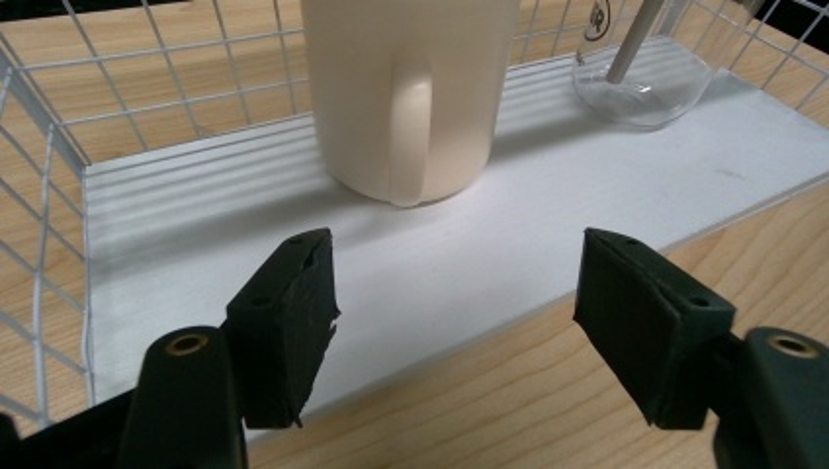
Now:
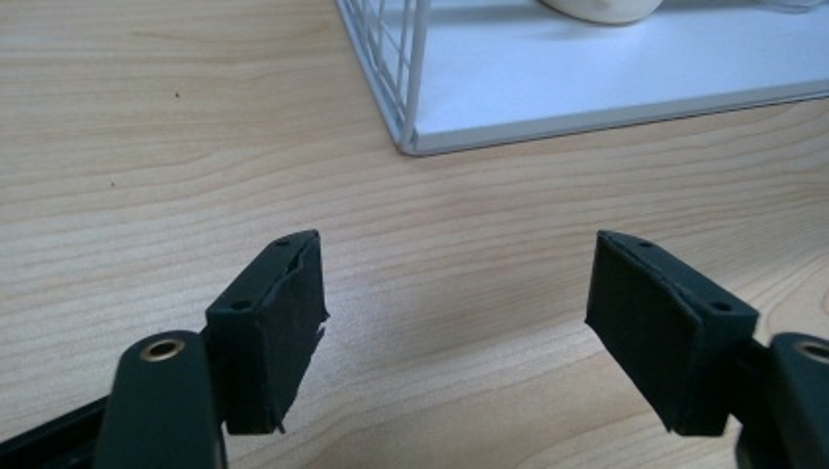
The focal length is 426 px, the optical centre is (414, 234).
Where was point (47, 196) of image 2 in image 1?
out of view
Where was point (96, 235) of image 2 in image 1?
out of view
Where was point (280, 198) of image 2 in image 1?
out of view
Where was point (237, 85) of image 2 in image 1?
out of view
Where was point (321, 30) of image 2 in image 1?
[53, 267]
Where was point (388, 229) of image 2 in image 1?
out of view
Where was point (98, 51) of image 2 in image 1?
out of view
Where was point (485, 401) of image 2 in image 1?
out of view
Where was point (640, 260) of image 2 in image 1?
on the gripper
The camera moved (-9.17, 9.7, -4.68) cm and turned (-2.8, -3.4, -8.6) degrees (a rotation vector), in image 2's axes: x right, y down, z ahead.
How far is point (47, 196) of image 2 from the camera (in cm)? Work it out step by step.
Match in image 1: out of view, so can't triangulate
Depth by eye ≈ 15.5 cm
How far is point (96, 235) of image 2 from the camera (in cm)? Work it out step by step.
Match in image 1: out of view, so can't triangulate
Depth by eye ≈ 14.8 cm
